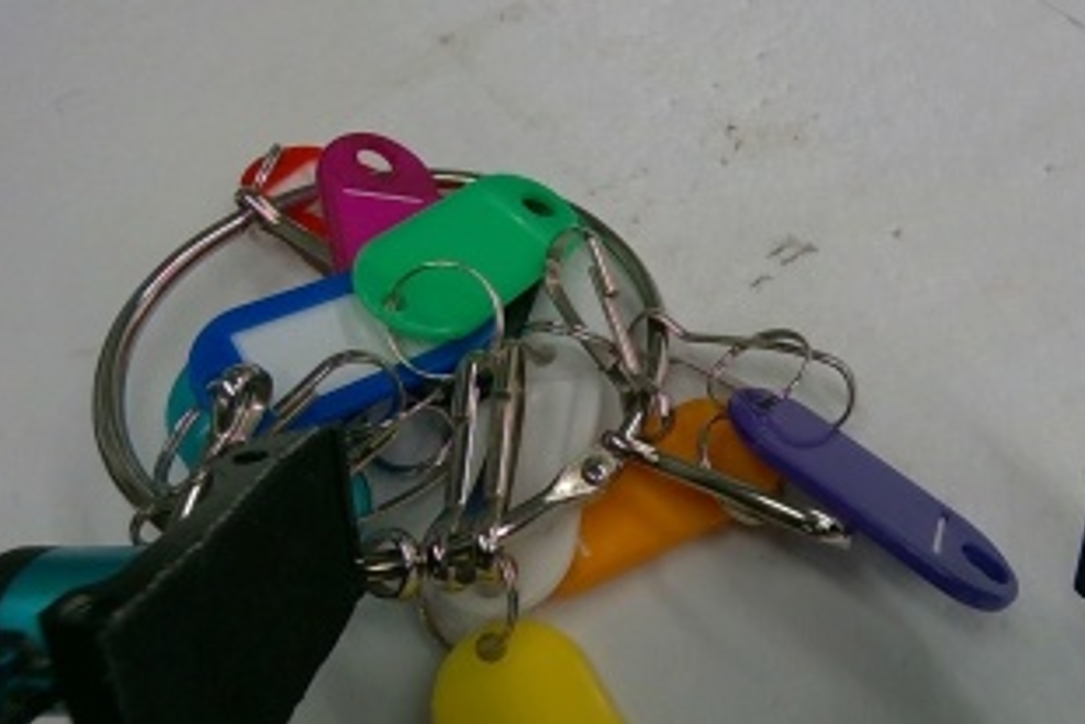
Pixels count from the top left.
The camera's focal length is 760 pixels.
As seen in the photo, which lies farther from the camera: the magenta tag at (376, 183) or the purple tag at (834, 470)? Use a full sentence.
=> Of the magenta tag at (376, 183) and the purple tag at (834, 470), the more remote from the camera is the magenta tag.
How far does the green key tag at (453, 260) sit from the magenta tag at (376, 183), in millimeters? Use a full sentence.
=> The green key tag at (453, 260) lies at a distance from the magenta tag at (376, 183) of about 26 mm.
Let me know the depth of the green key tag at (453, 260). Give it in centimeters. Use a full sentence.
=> The green key tag at (453, 260) has a depth from the camera of 12.2 cm.
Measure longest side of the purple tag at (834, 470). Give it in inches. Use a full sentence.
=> Judging from the image, the purple tag at (834, 470) is about 1.8 in long.
